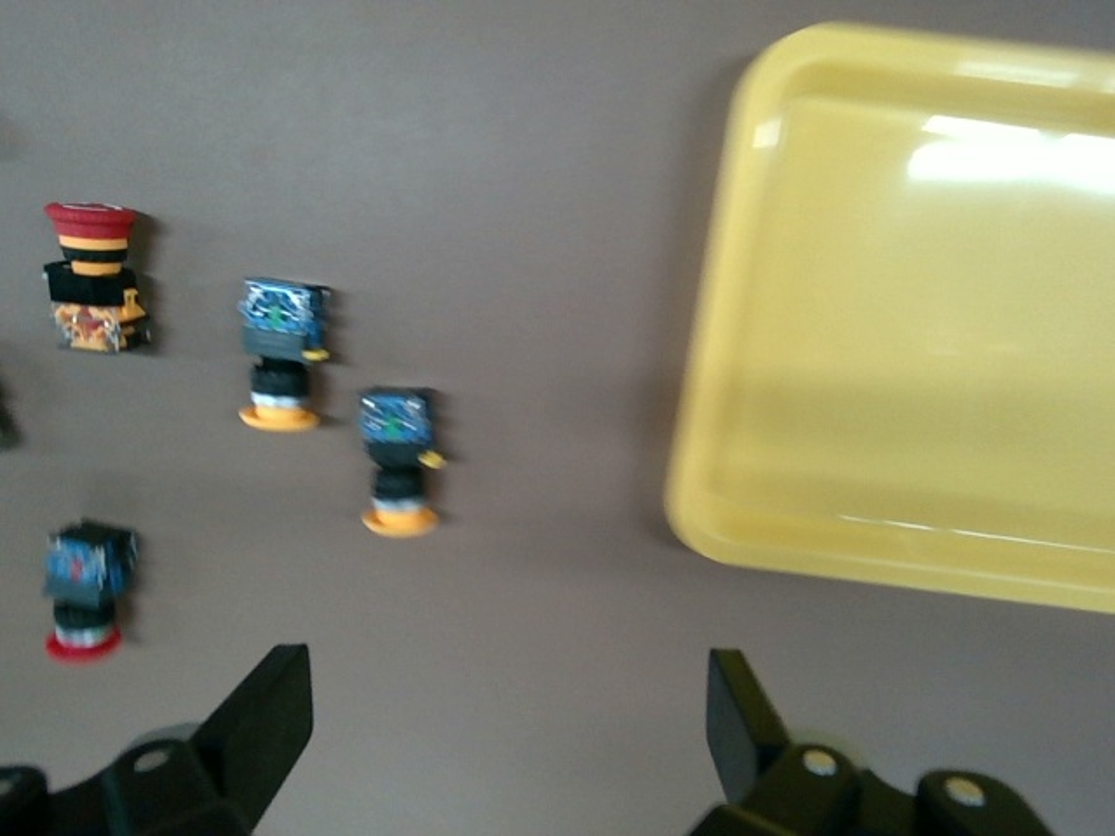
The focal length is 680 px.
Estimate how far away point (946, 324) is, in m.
0.354
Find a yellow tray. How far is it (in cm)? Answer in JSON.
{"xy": [905, 314], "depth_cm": 35.4}
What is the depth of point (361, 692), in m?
0.434
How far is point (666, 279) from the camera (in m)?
0.357
